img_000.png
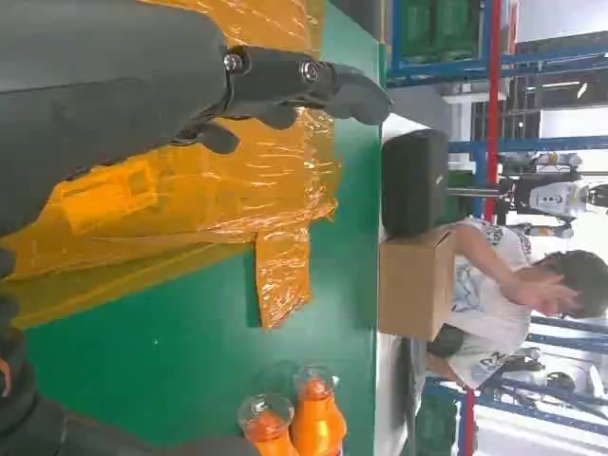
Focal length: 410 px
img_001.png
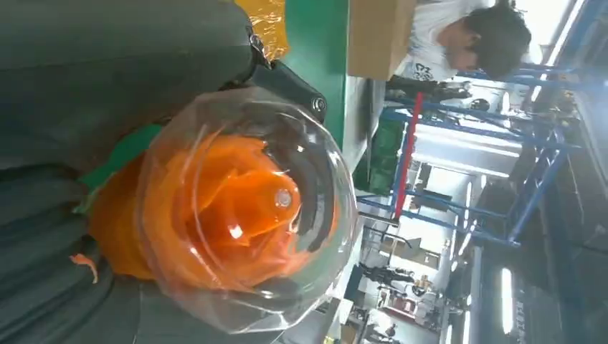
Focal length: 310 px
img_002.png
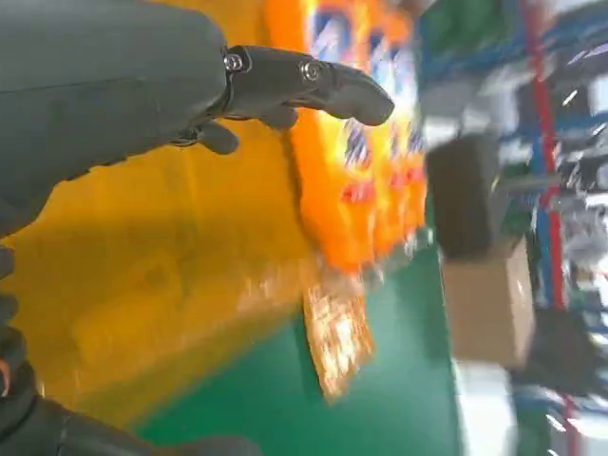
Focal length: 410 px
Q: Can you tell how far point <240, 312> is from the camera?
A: That's 343 millimetres.
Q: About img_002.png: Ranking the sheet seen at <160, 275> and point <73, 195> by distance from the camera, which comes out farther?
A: Looks like the sheet seen at <160, 275>.
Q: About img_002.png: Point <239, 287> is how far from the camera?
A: It's roughly 342 millimetres from the lens.
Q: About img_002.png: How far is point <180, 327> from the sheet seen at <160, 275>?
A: Around 42 millimetres.
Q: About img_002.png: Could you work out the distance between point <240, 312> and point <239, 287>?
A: roughly 21 millimetres
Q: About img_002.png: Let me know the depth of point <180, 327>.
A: Around 290 millimetres.
